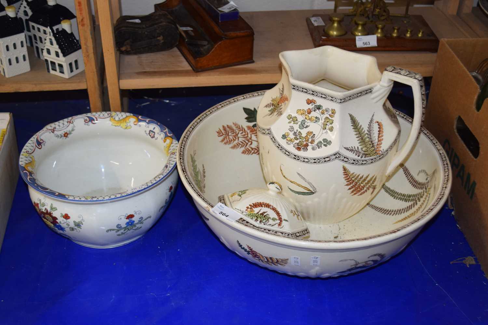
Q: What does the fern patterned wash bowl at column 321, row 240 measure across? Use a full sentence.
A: From the image, the width of the fern patterned wash bowl at column 321, row 240 is estimated at 38.6 cm.
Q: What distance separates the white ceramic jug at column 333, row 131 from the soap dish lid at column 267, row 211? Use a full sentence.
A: The vector from the white ceramic jug at column 333, row 131 to the soap dish lid at column 267, row 211 has a length of 14.4 cm.
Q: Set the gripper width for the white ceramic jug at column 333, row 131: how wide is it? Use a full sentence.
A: The estimated width of the white ceramic jug at column 333, row 131 is 24.0 cm.
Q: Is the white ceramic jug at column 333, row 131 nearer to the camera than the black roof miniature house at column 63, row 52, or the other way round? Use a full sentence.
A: Of the black roof miniature house at column 63, row 52 and the white ceramic jug at column 333, row 131, the camera is closer to the white ceramic jug.
